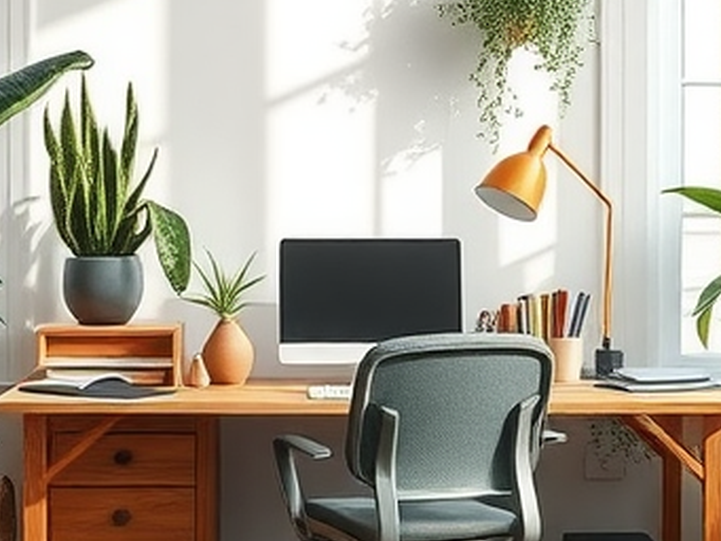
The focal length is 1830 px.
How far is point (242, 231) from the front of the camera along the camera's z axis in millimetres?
4846

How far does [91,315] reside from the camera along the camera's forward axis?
454 centimetres

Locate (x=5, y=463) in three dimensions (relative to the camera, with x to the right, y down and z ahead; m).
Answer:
(-0.94, 0.51, 4.89)

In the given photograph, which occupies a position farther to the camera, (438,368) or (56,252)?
(56,252)

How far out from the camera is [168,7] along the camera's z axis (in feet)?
15.8

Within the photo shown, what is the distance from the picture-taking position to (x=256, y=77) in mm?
4830

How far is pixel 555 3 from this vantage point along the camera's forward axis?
4660 millimetres

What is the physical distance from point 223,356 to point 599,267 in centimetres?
107

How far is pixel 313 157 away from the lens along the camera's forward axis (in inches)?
191

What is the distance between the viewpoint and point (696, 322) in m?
4.53

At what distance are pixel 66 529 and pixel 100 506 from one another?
98 mm

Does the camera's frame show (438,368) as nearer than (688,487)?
Yes

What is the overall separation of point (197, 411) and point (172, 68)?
1058 millimetres

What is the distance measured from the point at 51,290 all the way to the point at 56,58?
68 cm

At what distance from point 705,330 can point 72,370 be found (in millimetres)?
1557

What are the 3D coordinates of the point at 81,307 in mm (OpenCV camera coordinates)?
(-691, 91, 4539)

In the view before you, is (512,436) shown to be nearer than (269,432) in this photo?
Yes

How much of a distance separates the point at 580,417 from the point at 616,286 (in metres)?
0.40

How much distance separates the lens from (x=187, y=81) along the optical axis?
4826mm

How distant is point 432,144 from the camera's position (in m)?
4.86

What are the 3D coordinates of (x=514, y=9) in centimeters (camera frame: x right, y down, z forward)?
(40, -67, 465)
